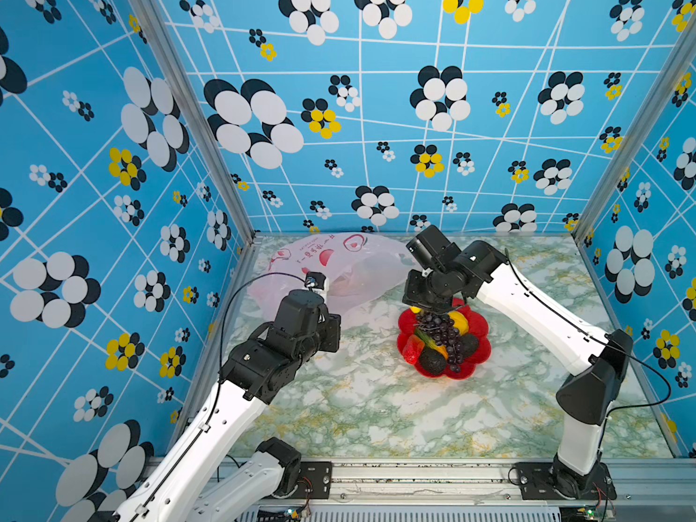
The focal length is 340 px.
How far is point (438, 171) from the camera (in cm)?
109.0
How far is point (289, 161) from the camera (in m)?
1.05
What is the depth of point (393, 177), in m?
1.10
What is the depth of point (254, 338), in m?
0.53
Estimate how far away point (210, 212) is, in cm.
104.1
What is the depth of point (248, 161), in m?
1.04
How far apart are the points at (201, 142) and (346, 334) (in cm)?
66.9
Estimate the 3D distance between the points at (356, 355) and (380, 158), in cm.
58.4
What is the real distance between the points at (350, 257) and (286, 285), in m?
0.19
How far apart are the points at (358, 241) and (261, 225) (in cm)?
47.3
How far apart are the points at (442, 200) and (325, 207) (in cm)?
40.3
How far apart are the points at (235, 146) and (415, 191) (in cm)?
55.9
